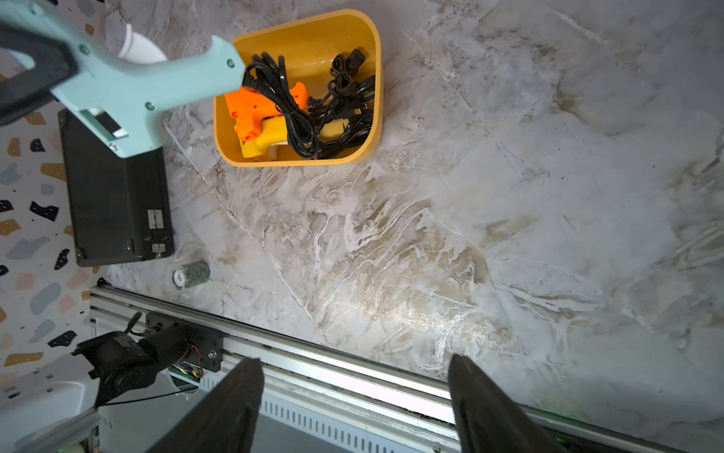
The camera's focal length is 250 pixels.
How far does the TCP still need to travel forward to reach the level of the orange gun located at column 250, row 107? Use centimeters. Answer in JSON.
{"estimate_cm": 29.5}
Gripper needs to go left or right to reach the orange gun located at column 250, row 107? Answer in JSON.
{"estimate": "left"}
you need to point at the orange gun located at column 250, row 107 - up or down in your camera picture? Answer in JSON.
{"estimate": "up"}
